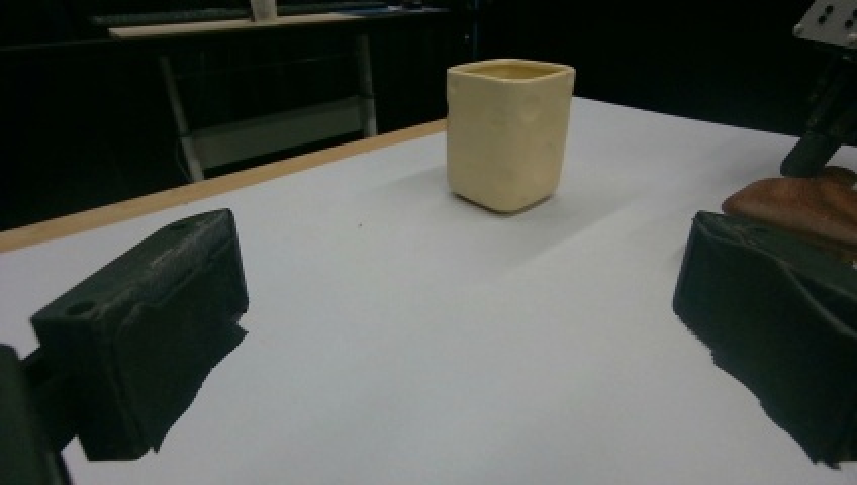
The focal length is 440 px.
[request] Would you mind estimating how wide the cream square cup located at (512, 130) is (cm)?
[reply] 9.8 cm
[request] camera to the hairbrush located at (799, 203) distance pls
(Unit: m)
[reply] 0.295 m
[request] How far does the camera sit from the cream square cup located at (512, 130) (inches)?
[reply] 12.8 in
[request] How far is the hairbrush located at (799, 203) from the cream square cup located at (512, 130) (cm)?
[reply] 20.0 cm
